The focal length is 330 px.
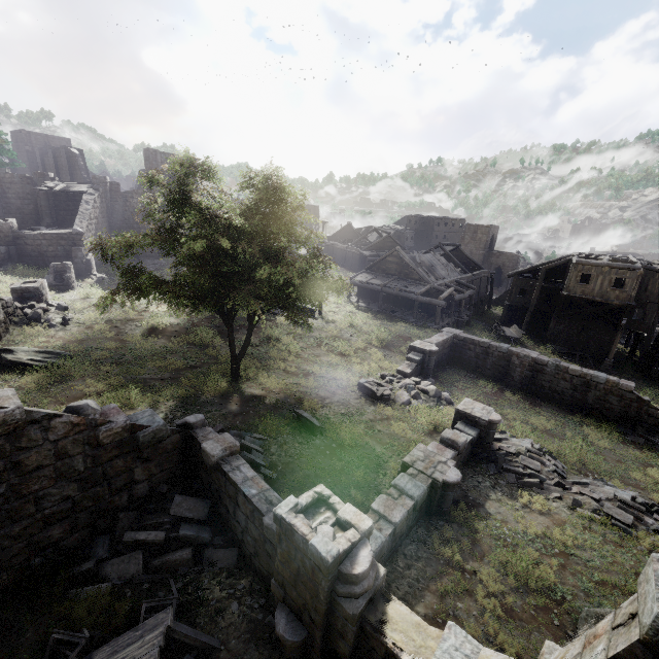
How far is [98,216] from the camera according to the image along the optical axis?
32375mm

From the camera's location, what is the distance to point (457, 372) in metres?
22.7

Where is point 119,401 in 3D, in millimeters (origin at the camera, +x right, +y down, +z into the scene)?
(-7885, 2693, 12398)

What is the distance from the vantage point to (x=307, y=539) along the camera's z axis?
17.9 ft

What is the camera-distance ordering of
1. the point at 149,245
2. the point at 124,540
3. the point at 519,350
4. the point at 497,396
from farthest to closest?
the point at 519,350 → the point at 497,396 → the point at 149,245 → the point at 124,540

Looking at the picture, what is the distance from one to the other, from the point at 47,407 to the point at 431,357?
18647 millimetres

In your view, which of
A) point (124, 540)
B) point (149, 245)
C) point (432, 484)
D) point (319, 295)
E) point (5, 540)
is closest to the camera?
point (5, 540)

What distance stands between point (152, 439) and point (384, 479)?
758cm

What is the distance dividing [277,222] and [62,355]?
38.1ft

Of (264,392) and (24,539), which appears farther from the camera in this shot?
(264,392)

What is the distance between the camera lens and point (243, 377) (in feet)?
54.6

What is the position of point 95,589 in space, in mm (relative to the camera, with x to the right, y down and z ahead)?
(-4840, 5372, 6809)

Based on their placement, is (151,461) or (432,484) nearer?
(151,461)

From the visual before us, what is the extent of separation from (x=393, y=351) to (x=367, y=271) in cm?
1658

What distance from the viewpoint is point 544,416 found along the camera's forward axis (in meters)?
18.4

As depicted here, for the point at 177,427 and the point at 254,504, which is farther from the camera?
the point at 177,427

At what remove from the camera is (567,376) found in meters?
19.8

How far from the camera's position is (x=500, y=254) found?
59938mm

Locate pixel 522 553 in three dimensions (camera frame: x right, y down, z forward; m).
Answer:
(5.36, 6.21, 9.14)

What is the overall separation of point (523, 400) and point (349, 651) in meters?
18.5

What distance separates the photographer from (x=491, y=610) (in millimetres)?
7398

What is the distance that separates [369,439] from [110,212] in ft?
123

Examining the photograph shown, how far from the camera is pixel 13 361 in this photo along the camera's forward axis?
44.9 ft
